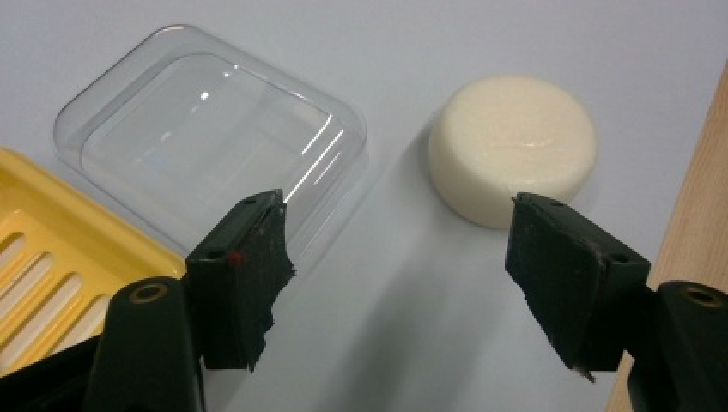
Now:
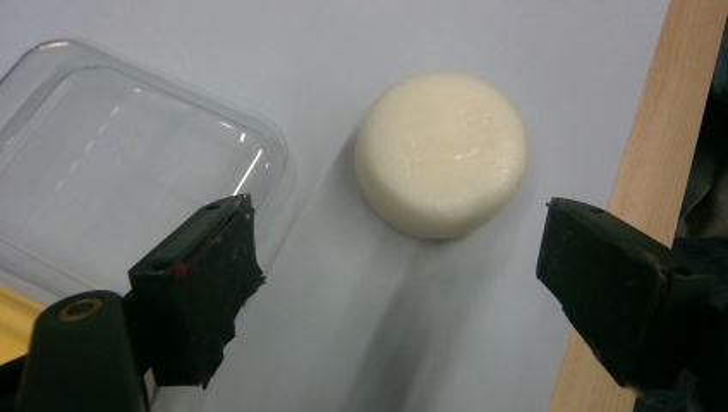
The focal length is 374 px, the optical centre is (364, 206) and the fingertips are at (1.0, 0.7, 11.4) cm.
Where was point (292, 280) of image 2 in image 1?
[353, 255]
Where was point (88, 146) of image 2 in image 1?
[184, 118]
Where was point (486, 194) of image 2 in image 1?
[556, 180]
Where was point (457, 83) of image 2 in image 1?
[533, 83]
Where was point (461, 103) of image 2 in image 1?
[536, 100]
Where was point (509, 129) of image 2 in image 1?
[580, 127]
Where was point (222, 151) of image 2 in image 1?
[304, 132]
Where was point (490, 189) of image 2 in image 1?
[560, 176]
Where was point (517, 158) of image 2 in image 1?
[587, 152]
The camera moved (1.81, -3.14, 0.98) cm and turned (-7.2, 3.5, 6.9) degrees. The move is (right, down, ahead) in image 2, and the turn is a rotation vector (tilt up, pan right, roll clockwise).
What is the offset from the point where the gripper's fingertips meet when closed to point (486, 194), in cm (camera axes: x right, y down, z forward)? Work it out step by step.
Same point in image 1: (556, 180)
Lens distortion: small
With the camera's turn undone = (556, 180) rotated by (7.2, -3.5, -6.9) degrees = (524, 112)
Shift in y = 112 - 194 = -82 px
Pixels from centre = 112 - 206 = -94 px
Depth = (focal length * move down - pixels from centre * move ahead) / shift = (374 * (-3.14) - (-94) * 0.98) / (-82) = (-1174.36 - (-92.12)) / (-82) = -1082.24 / (-82) = 13.2 cm
Right of the camera = (x - centre x) * depth / focal length = (486 - 364) * 13.2 / 374 = 4.3 cm
Down from the camera = (y - centre y) * depth / focal length = (194 - 206) * 13.2 / 374 = -0.4 cm
Offset = (right, down, depth) - fingertips = (4.3, -0.4, 13.2) - (1.0, 0.7, 11.4) = (3.3, -1.1, 1.8) cm
Between the fingers? no
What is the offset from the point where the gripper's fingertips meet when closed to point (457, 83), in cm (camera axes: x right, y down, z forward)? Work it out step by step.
Same point in image 1: (533, 83)
Lens distortion: small
With the camera's turn undone = (533, 83) rotated by (7.2, -3.5, -6.9) degrees = (495, 13)
Shift in y = 13 - 83 = -70 px
Pixels from centre = 13 - 206 = -193 px
Depth = (focal length * move down - pixels from centre * move ahead) / shift = (374 * (-3.14) - (-193) * 0.98) / (-70) = (-1174.36 - (-189.14)) / (-70) = -985.22 / (-70) = 14.1 cm
Right of the camera = (x - centre x) * depth / focal length = (457 - 364) * 14.1 / 374 = 3.5 cm
Down from the camera = (y - centre y) * depth / focal length = (83 - 206) * 14.1 / 374 = -4.6 cm
Offset = (right, down, depth) - fingertips = (3.5, -4.6, 14.1) - (1.0, 0.7, 11.4) = (2.5, -5.3, 2.7) cm
Between the fingers? no
